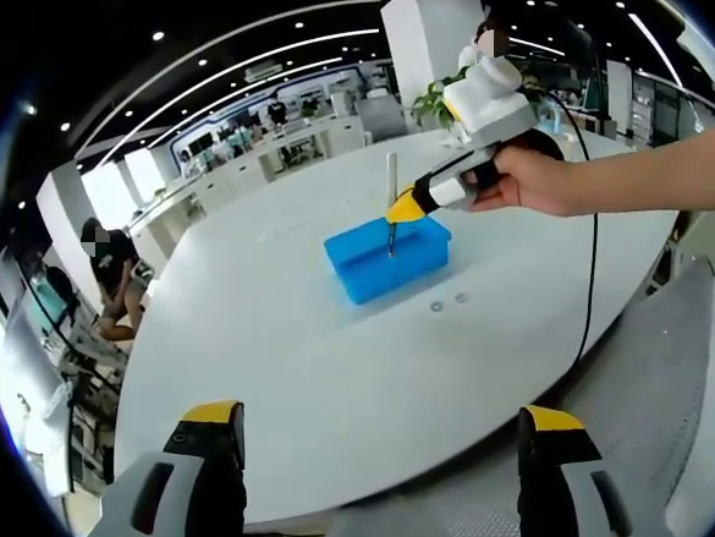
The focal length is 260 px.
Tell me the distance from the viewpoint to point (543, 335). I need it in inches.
~9.5 in.
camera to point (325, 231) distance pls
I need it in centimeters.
~56.7 cm.
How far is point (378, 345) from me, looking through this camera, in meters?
~0.308 m.
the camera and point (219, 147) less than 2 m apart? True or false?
False.
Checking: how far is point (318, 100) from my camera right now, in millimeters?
~4636 mm.
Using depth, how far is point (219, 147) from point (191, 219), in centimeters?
~203.1 cm.
